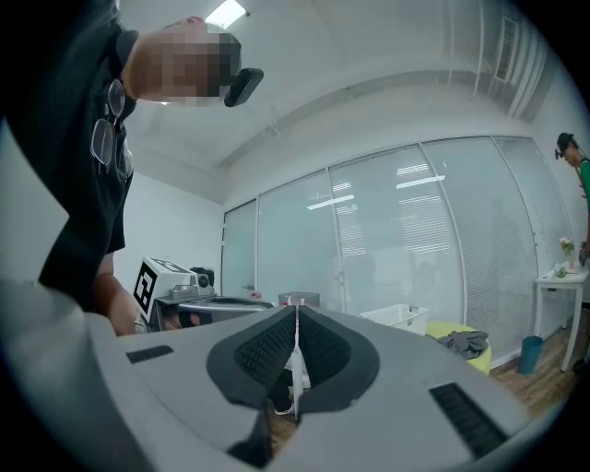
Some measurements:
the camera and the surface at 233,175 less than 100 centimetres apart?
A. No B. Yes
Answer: A
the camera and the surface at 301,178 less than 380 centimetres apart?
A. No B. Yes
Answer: B
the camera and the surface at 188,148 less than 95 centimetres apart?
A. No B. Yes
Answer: A
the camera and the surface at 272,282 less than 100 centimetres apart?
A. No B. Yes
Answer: A
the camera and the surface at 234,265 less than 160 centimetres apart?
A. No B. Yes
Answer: A
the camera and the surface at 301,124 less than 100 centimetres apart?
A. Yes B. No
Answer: B
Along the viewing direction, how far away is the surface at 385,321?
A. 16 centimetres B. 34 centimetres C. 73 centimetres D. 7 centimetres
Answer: C
